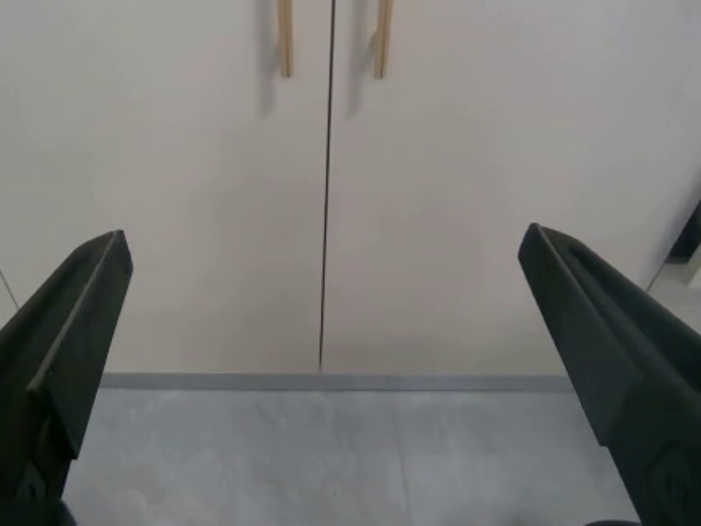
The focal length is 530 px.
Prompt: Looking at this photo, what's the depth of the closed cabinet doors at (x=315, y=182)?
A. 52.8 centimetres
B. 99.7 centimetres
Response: A. 52.8 centimetres

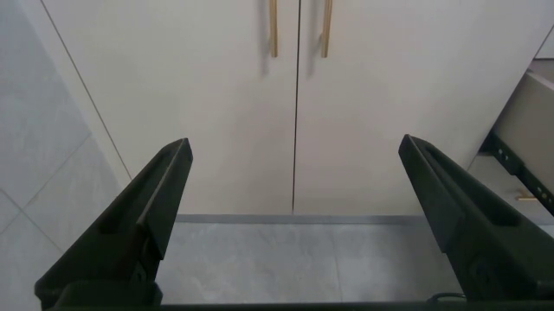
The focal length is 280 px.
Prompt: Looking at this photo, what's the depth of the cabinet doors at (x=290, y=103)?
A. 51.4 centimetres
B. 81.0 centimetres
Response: A. 51.4 centimetres

